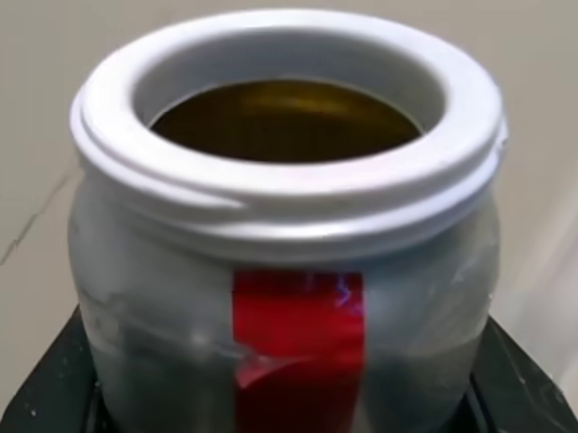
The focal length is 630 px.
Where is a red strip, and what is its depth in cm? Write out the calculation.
Pixel: (300, 320)
Edges: (235, 408), (353, 408)
Size in the image = 353 - 235 = 118 px
True size ≈ 1.3 cm
Distance from the camera = focal length * true size / size in the image = 630 * 1.3 / 118 = 6.9 cm
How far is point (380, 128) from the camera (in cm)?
8.6
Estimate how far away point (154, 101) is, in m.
0.082
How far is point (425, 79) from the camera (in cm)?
7.7
